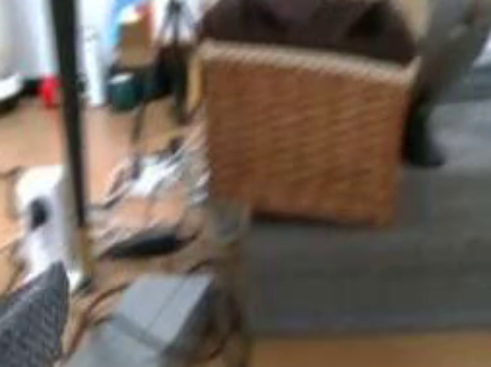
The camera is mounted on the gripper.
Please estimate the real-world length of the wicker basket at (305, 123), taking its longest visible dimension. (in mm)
290mm

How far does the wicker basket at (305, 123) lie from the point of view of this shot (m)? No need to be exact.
0.93m

